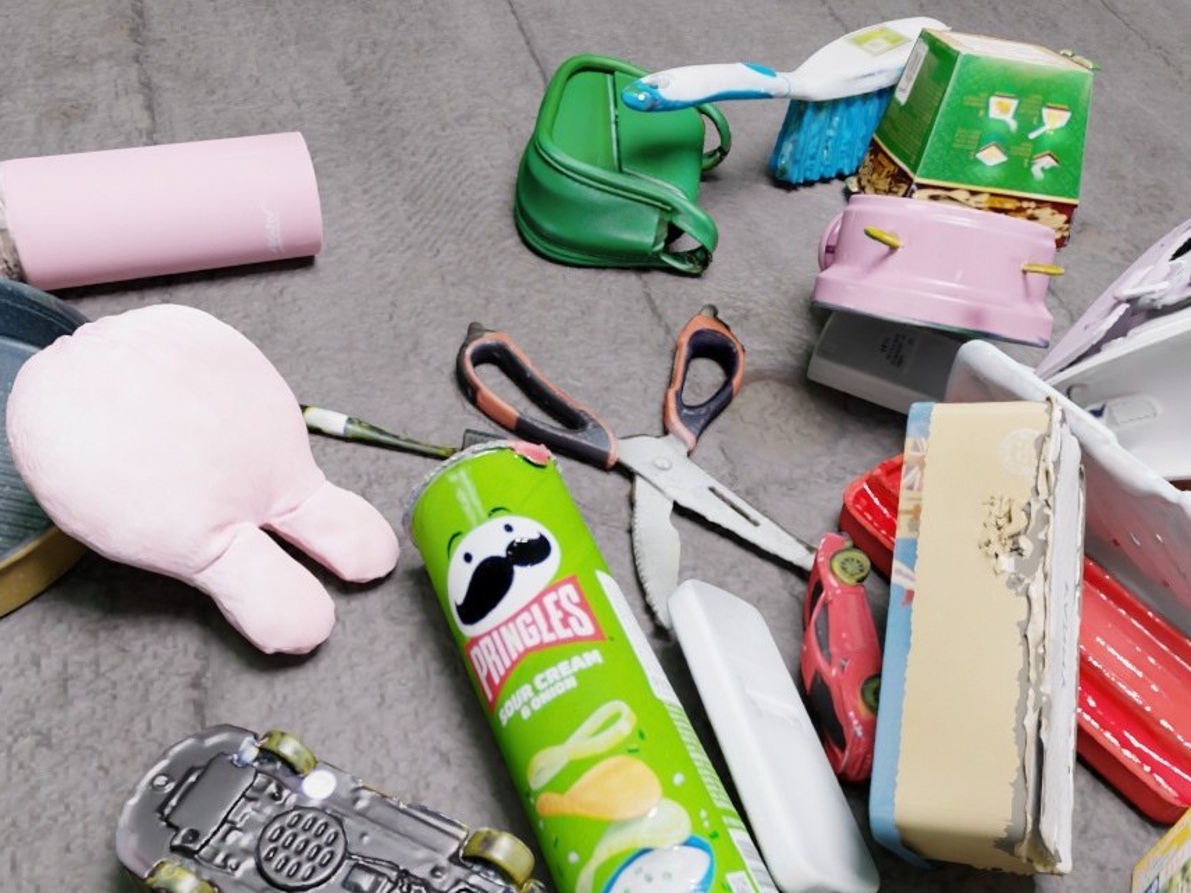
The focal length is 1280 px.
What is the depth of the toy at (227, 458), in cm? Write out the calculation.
Opposite edges: (44, 349), (330, 635)
Actual size across the view ≈ 16.5 cm
Apparent size = √((330 − 44)² + (635 − 349)²) = 404 px
Distance from the camera = focal length × actual size ÷ apparent size = 1280 × 16.5 ÷ 404 = 52.3 cm
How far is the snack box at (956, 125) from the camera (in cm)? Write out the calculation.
Opposite edges: (878, 123), (1082, 176)
Actual size across the view ≈ 12.3 cm
Apparent size = √((1082 − 878)² + (176 − 123)²) = 211 px
Distance from the camera = focal length × actual size ÷ apparent size = 1280 × 12.3 ÷ 211 = 74.6 cm
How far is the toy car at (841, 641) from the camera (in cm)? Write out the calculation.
Opposite edges: (852, 543), (836, 776)
Actual size across the view ≈ 9.6 cm
Apparent size = √((852 − 836)² + (776 − 543)²) = 234 px
Distance from the camera = focal length × actual size ÷ apparent size = 1280 × 9.6 ÷ 234 = 52.5 cm
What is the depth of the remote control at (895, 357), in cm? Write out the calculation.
Opposite edges: (813, 348), (948, 378)
Actual size across the view ≈ 7.3 cm
Apparent size = √((948 − 813)² + (378 − 348)²) = 138 px
Distance from the camera = focal length × actual size ÷ apparent size = 1280 × 7.3 ÷ 138 = 67.7 cm
